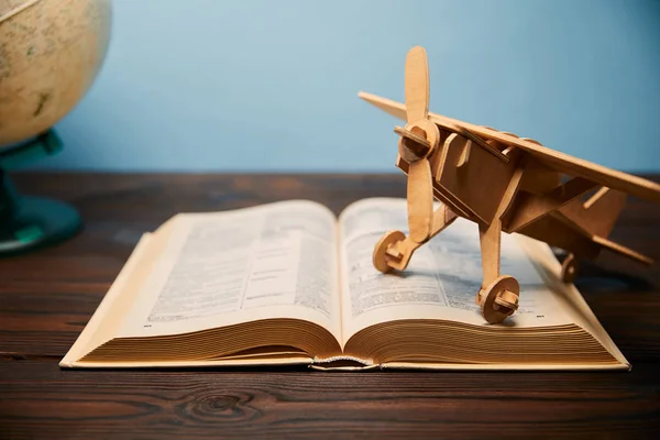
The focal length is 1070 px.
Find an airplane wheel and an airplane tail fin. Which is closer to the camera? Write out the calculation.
Airplane wheel: at (499, 299), depth ~ 62.8 cm
Airplane tail fin: at (596, 210), depth ~ 69.6 cm
Compare the depths: 62.8 < 69.6
Answer: airplane wheel
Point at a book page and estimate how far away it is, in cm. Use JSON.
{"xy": [430, 273], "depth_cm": 69.1}
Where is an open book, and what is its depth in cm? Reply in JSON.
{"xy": [329, 299], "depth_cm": 66.2}
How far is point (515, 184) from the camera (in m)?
0.640
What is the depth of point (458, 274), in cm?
69.4
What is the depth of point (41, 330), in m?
0.672
